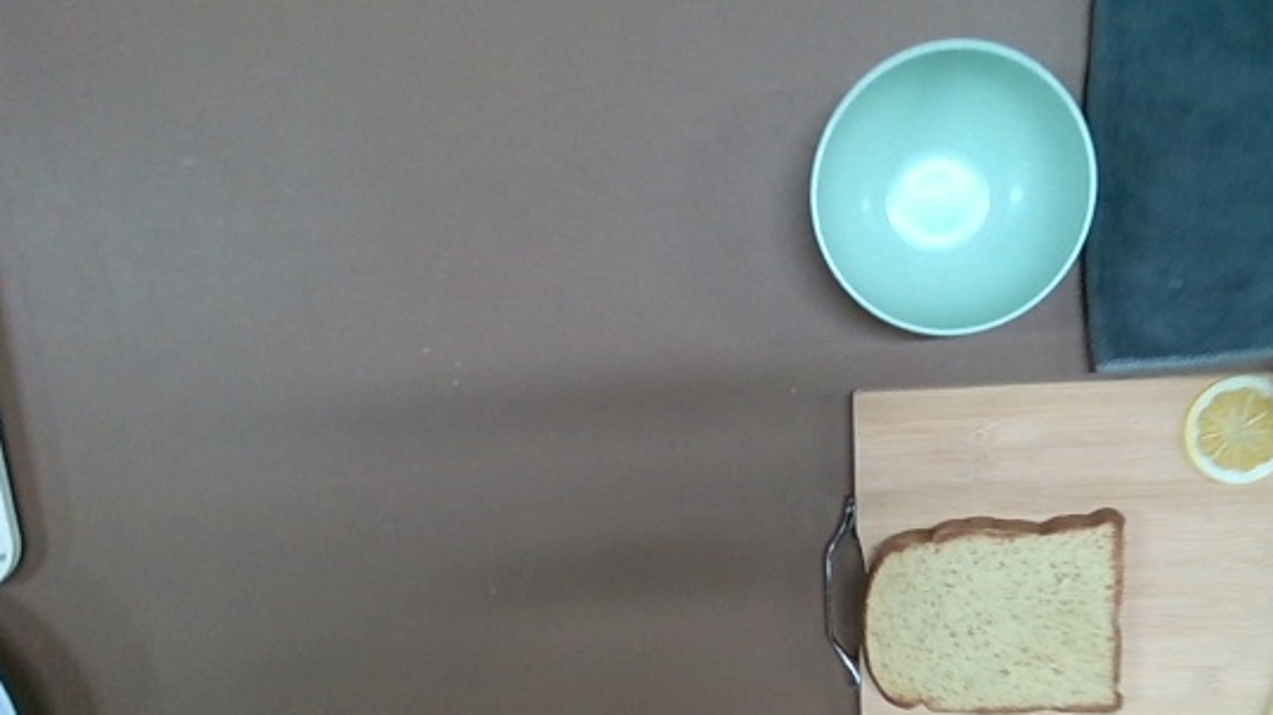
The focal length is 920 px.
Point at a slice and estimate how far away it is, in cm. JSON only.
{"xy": [993, 614], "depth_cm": 51.3}
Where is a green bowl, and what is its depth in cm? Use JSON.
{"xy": [955, 156], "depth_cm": 46.6}
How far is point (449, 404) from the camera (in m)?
0.525
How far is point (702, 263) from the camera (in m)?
0.498
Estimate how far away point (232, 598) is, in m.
0.564
